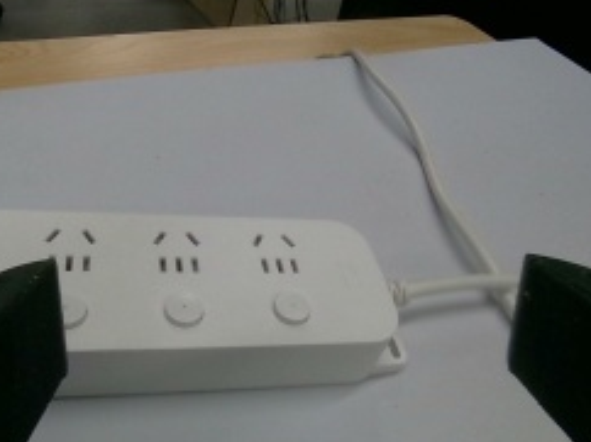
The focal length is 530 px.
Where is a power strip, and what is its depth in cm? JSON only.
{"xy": [216, 304], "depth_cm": 20.1}
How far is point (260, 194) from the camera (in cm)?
29.7
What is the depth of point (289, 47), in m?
0.464
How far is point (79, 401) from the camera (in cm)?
19.7
